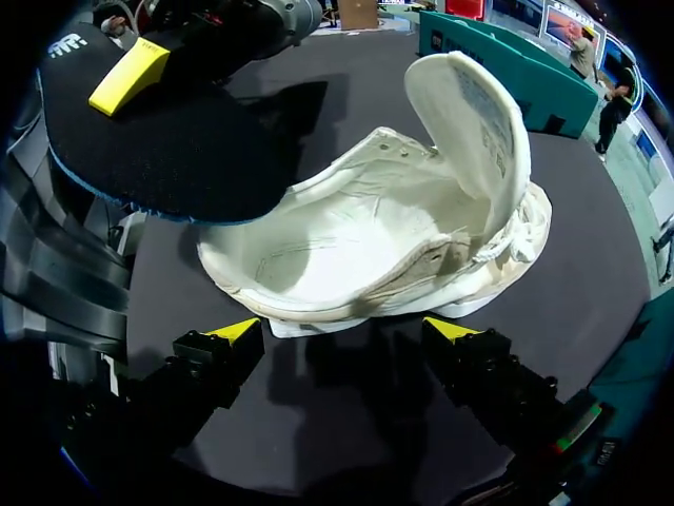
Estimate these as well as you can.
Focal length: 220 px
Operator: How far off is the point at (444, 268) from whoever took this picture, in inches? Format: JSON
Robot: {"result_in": 3.7}
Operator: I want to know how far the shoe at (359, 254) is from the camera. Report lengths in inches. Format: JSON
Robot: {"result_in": 6.5}
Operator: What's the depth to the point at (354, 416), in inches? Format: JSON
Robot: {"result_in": 5.6}
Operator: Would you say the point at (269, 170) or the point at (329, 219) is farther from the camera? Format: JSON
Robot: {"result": "point at (329, 219)"}
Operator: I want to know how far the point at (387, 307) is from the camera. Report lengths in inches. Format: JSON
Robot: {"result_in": 4.3}
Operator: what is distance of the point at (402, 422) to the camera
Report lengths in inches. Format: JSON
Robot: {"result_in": 5.3}
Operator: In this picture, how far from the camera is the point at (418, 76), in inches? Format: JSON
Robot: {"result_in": 2.7}
